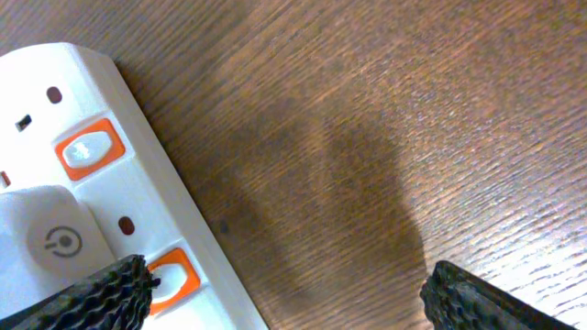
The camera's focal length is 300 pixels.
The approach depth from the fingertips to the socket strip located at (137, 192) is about 0.019 m.
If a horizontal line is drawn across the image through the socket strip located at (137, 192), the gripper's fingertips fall below it.
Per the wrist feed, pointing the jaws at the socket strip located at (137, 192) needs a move up.
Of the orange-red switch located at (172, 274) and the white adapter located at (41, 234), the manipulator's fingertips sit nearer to the orange-red switch.
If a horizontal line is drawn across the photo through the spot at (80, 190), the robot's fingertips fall below it.
